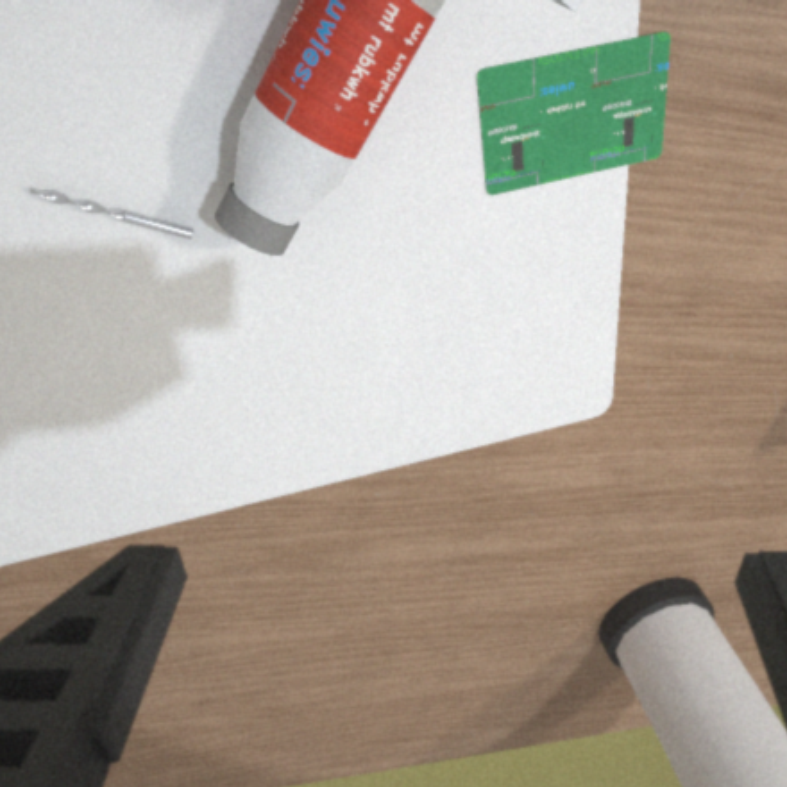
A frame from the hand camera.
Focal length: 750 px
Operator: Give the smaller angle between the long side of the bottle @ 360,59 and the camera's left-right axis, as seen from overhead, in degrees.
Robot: about 58 deg
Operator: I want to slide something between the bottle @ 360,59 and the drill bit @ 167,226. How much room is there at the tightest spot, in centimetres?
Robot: about 1.8 cm
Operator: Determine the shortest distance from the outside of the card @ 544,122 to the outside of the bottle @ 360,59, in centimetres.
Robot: about 3.7 cm
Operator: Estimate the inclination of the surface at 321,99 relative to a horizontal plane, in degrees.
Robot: about 14 deg
